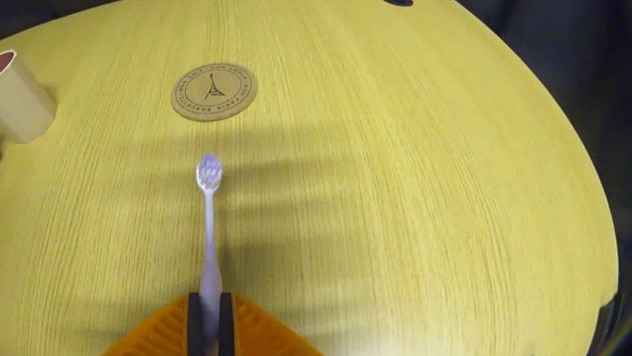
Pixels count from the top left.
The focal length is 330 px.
whats closer to the camera the desktop at (x=404, y=192) or the round coaster at (x=214, y=91)
Answer: the desktop
whats closer to the camera the surface at (x=9, y=341) or the surface at (x=257, y=76)
Answer: the surface at (x=9, y=341)
whats closer to the camera the surface at (x=41, y=130) or the surface at (x=185, y=283)
Answer: the surface at (x=185, y=283)
I want to know how far the cup at (x=9, y=97) is from the camera.
Answer: approximately 0.195 m
Work out how far the surface at (x=393, y=224) is from the camera's viewpoint.
Answer: approximately 0.239 m
From where this photo was taken, how far away is the surface at (x=186, y=220)?
Answer: approximately 0.223 m
Under 0.4 m from the camera, the surface at (x=427, y=215)?
Answer: yes
